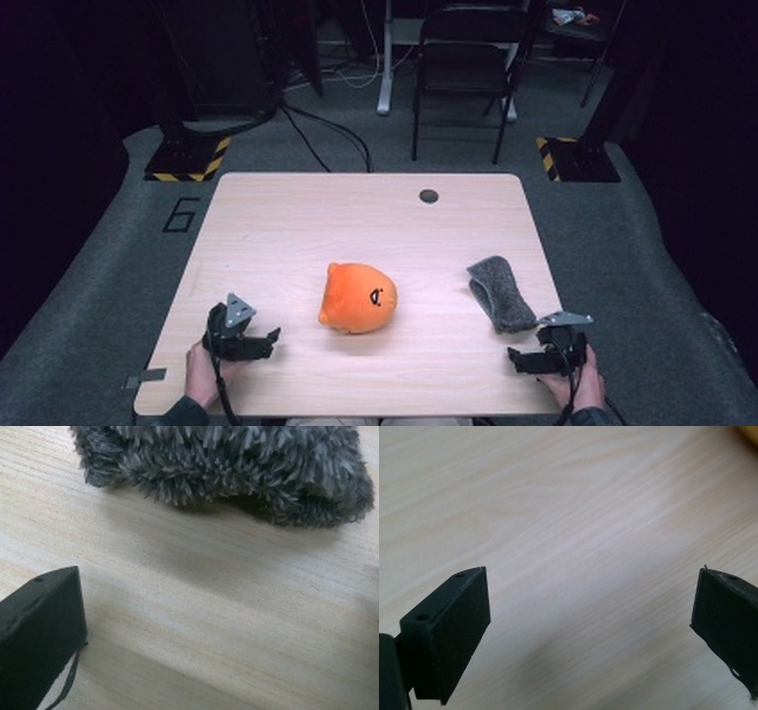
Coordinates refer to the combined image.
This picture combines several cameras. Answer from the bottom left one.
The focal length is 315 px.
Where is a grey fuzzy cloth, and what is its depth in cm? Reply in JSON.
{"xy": [219, 441], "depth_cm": 6.8}
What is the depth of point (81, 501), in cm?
11.1
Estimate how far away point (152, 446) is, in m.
0.072
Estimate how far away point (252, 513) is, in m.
0.109
